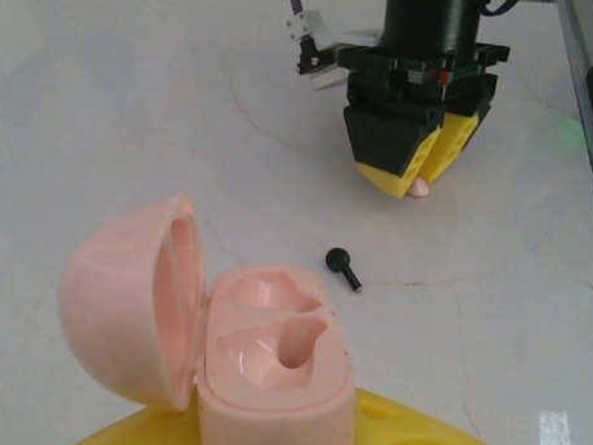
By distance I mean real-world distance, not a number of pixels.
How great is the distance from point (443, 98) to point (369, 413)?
249 mm

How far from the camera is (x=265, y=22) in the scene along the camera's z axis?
574 mm

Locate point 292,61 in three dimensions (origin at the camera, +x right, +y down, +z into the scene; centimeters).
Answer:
(-0.4, -16.3, 51.3)

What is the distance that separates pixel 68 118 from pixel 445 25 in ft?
1.102

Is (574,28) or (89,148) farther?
(574,28)

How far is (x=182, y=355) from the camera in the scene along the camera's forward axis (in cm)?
7.2

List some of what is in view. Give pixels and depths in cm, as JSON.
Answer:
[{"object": "black earbud", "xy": [345, 268], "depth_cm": 31.8}, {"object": "pale pink charging case", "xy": [278, 372], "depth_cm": 7.0}]

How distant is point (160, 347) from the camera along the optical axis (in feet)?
0.200

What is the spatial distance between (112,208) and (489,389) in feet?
0.910

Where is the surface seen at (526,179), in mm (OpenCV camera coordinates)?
(171, -32, 383)

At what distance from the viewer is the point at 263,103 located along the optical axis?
462 mm

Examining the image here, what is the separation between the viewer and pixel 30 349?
29.0cm

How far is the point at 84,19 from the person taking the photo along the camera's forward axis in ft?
1.952

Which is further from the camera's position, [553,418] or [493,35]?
[493,35]

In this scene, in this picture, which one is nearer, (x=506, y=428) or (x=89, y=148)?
(x=506, y=428)

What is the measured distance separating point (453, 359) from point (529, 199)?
148 mm

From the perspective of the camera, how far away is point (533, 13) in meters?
0.567

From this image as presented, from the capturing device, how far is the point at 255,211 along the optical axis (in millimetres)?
366
